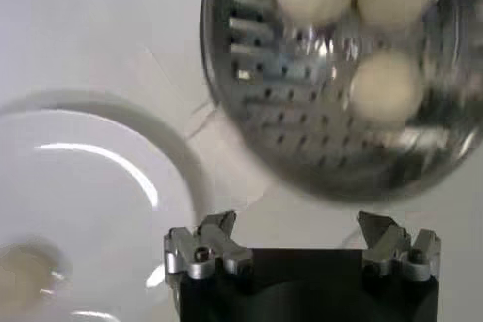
- From the camera, how far is the baozi at (386,85) (mm)?
- Approximately 313 mm
- More than 46 mm wide: is that true of the baozi at (386,85)? True or false?
- True
